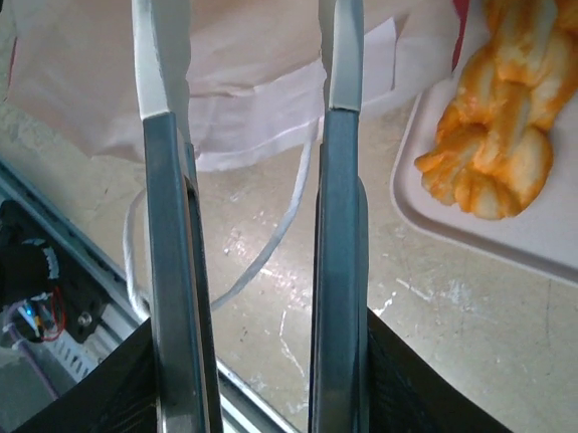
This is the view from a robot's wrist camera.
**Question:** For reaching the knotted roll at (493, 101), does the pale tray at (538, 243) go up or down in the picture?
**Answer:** up

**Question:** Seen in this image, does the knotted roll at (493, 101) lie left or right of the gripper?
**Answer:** right

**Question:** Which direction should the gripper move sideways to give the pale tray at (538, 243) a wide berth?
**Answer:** left

